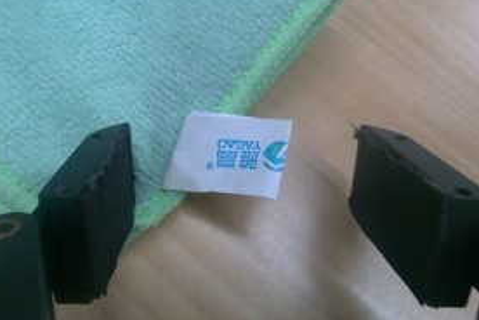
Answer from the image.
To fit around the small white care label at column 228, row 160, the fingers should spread 2.7 centimeters.
